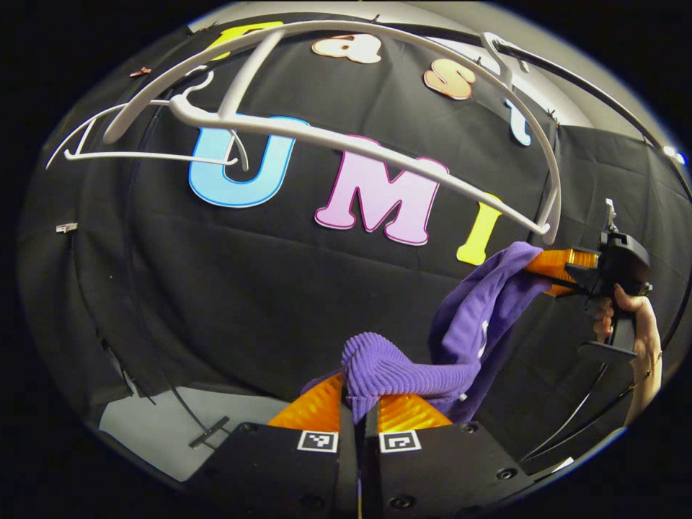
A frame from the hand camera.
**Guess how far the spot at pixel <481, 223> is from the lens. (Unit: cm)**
~66.8 centimetres.

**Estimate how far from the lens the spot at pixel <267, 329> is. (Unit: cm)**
~64.2 centimetres.

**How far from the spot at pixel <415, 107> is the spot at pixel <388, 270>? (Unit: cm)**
~57.8 centimetres.

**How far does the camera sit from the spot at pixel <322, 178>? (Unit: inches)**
~21.4 inches.

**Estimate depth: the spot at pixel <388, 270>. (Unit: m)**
~0.653 metres.

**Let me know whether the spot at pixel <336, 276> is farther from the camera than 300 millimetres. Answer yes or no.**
Yes.

